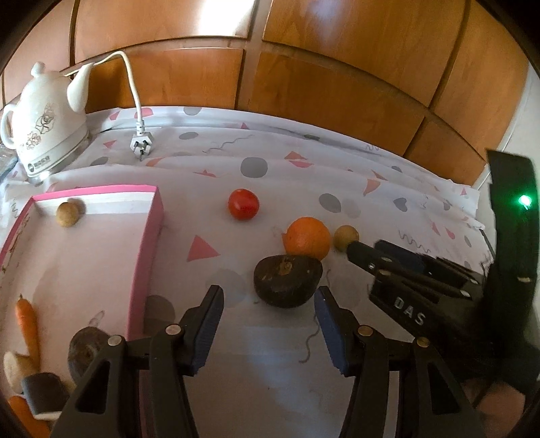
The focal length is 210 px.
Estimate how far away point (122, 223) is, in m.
0.154
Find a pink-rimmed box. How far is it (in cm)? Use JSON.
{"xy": [105, 263], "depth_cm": 12.8}
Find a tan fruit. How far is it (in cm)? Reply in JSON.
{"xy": [346, 235], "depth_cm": 19.0}
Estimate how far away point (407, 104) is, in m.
0.290
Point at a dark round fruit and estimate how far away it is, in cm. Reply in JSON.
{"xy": [286, 282], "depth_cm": 13.3}
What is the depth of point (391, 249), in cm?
16.6
